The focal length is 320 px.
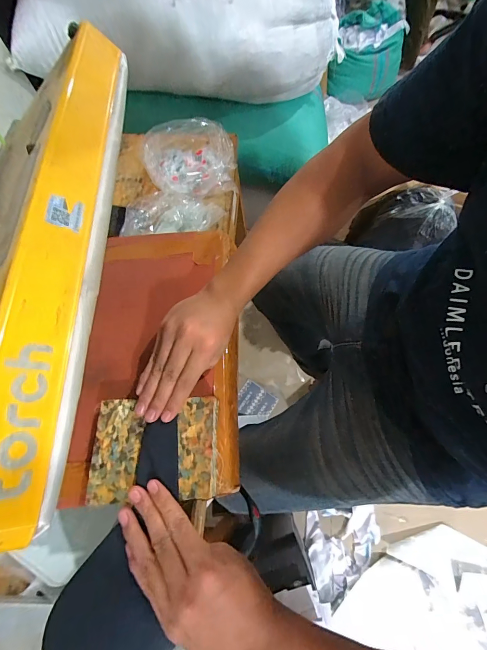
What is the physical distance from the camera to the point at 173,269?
1.624ft

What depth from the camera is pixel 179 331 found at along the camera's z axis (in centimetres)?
36.5

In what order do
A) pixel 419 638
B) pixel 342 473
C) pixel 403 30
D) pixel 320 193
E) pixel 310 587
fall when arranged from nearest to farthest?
pixel 320 193, pixel 342 473, pixel 310 587, pixel 419 638, pixel 403 30

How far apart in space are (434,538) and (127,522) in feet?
3.679

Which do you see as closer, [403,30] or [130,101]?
[130,101]

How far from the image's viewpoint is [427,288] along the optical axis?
0.402 metres

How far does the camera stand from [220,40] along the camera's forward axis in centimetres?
79.1

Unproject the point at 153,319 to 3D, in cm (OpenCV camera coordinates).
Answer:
(-12.9, -1.1, 47.2)

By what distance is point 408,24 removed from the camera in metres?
1.448

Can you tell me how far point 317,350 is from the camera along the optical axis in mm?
861

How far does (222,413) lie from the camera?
0.410 metres

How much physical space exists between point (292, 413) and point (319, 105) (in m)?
1.085

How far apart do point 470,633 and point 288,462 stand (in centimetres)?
102.2

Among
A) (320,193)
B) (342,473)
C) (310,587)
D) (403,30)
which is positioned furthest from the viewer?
(403,30)

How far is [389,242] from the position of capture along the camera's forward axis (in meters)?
1.077

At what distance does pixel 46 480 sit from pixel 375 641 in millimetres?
1206

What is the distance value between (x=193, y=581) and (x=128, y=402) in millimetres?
193

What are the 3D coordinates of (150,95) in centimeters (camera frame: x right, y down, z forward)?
(-28.6, -71.4, 96.0)

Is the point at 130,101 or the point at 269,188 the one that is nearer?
the point at 130,101

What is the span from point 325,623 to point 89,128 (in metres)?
0.850

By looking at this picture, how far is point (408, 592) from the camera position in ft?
3.276

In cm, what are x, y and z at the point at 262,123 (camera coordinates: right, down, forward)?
(6.7, -67.7, 101.3)

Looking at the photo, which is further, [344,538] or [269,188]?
[269,188]
